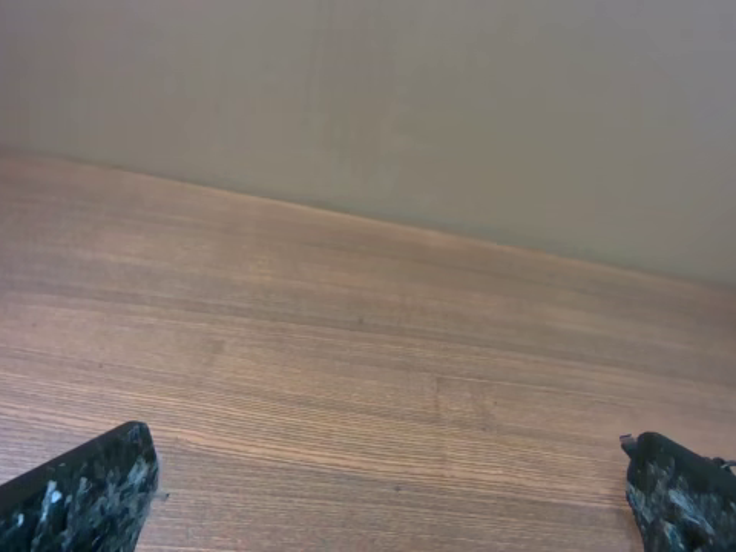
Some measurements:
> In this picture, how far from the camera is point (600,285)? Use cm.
Close to 58.5 cm.
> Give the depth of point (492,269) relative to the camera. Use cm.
It's 56.6 cm away.
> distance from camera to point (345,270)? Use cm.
Estimated at 50.0 cm.
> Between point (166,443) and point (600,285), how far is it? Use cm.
About 50.1 cm apart.
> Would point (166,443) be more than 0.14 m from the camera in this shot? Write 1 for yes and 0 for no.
1
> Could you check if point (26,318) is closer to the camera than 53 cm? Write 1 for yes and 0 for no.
1
